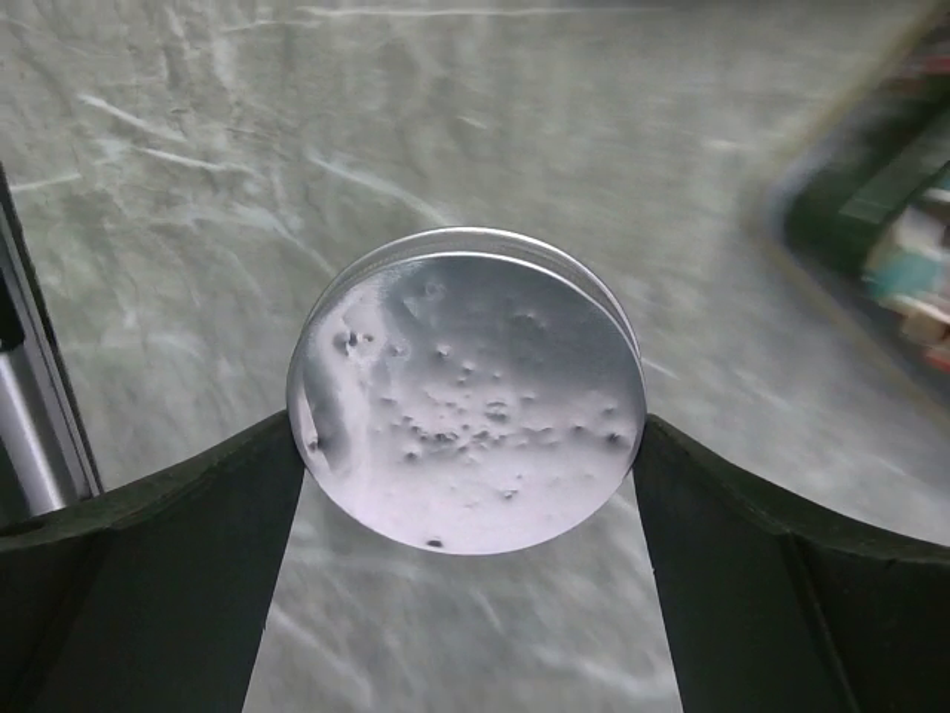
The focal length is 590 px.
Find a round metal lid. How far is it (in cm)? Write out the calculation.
Location: (466, 401)
Endpoints: (288, 390), (643, 390)
Apparent size = 643 − 288 = 355 px
Actual size ≈ 8.0 cm
Depth = focal length × actual size ÷ apparent size = 590 × 8.0 ÷ 355 = 13.3 cm
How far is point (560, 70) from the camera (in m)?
0.149
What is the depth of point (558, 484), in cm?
14.2
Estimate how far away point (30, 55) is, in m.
0.137
